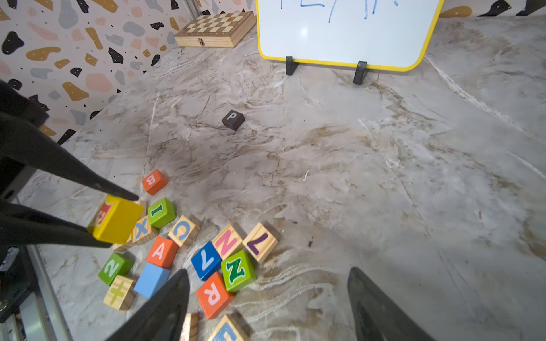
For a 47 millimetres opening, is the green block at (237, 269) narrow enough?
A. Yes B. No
A
